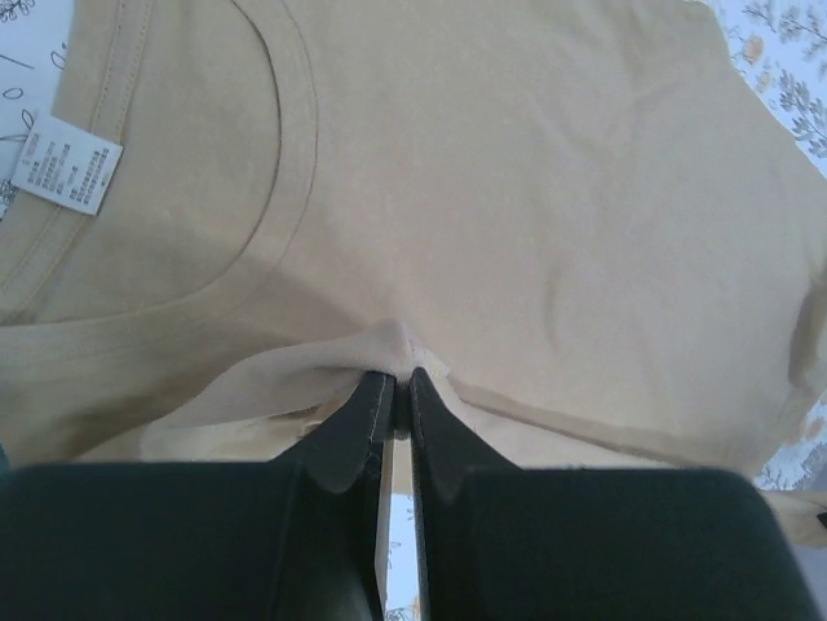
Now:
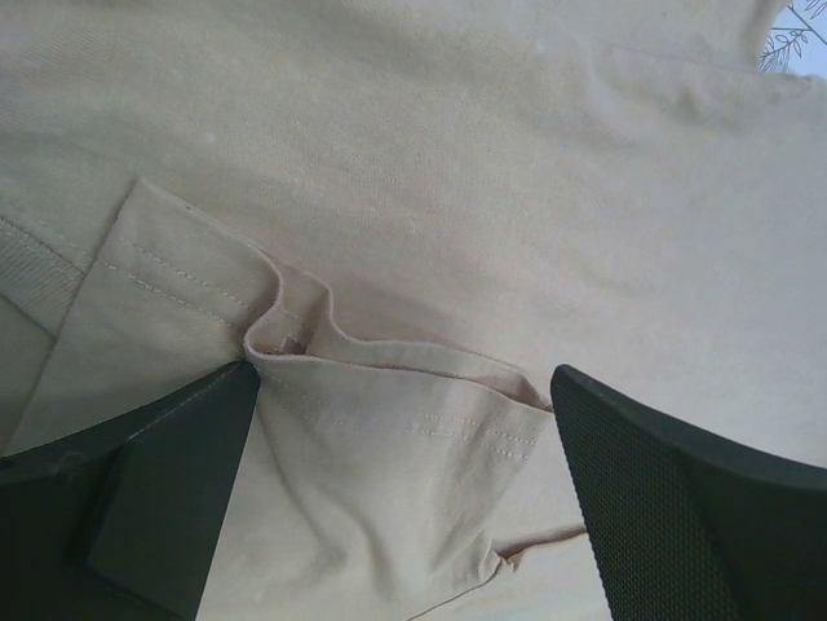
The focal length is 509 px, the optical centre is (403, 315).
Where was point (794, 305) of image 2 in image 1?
[625, 380]
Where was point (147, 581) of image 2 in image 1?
on the gripper
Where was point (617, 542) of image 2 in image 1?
on the gripper
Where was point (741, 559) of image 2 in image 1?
on the gripper
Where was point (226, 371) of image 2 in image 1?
on the gripper
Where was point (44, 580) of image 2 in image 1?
on the gripper
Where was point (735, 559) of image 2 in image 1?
on the gripper
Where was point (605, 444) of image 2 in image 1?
on the gripper
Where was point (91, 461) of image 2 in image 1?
on the gripper
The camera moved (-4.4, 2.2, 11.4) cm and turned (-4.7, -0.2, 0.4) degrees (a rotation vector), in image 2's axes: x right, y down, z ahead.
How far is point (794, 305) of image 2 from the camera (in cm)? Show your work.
Match in image 1: (625, 380)
Lens distortion: small
Corrected for the turn = (625, 380) rotated by (4.7, 0.2, -0.4) degrees = (626, 336)
Disparity in x = 626 − 794 = -168 px
Pixels from centre = 626 − 403 = 223 px
Depth = (focal length × move right − pixels from centre × move ahead) ÷ disparity = (509 × (-4.4) − 223 × 11.4) ÷ (-168) = (-2239.6 − 2542.2) ÷ (-168) = -4781.8 ÷ (-168) = 28.5 cm
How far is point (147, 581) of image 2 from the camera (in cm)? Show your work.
Match in image 1: it moves with the camera, so can't triangulate
Depth ≈ 9.1 cm
